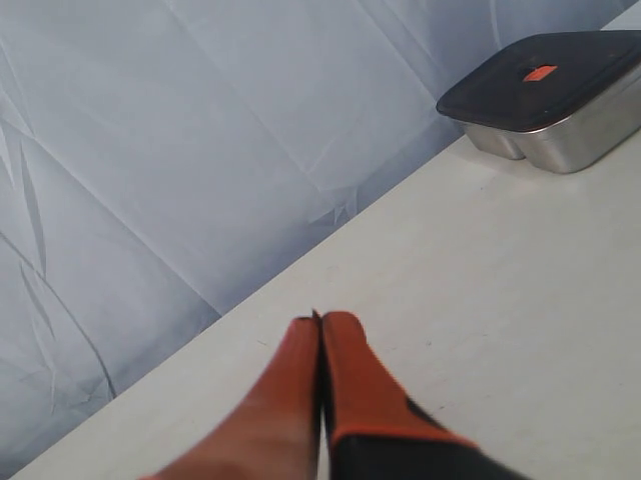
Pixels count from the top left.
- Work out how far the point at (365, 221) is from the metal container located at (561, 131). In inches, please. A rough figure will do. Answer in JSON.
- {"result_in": 11}
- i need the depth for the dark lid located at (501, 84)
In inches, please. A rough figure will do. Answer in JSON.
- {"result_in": 21}
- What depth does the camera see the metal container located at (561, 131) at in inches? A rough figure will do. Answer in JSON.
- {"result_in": 17}
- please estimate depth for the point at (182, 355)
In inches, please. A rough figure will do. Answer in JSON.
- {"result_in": 27}
